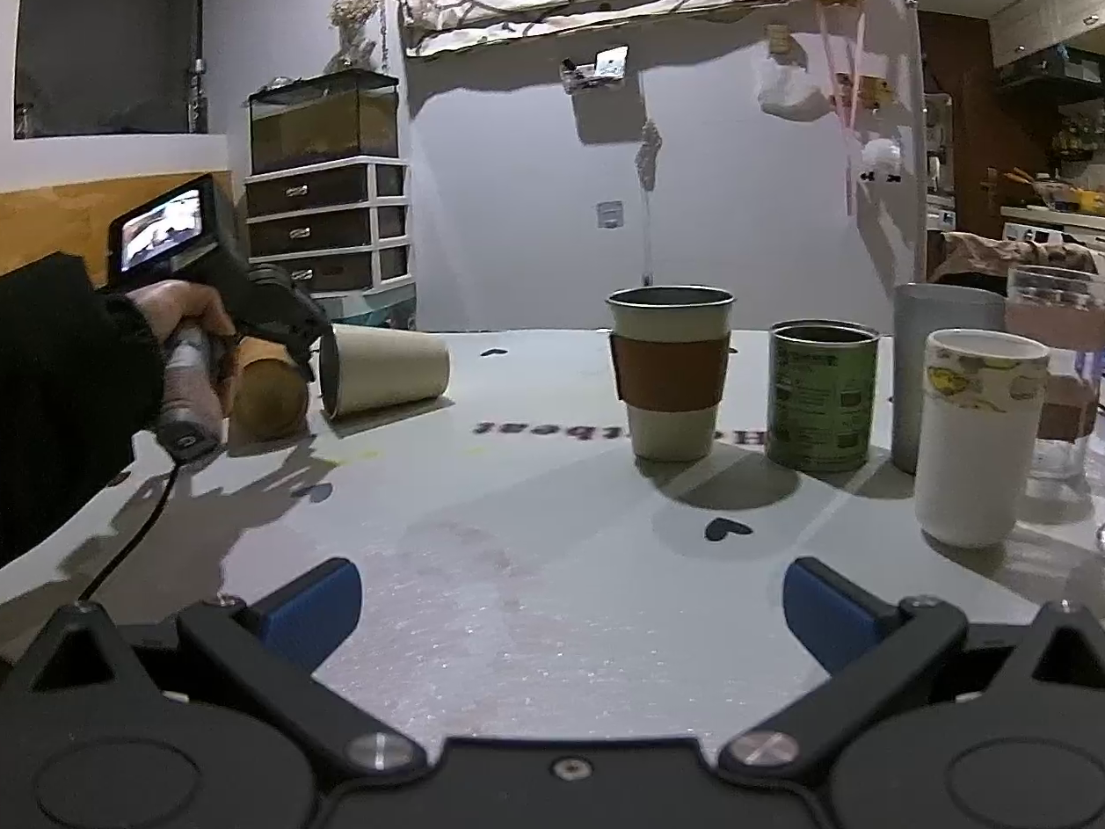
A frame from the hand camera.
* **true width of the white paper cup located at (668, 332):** 0.068 m
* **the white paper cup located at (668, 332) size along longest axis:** 0.120 m
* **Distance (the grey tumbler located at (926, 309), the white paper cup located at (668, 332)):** 0.154 m
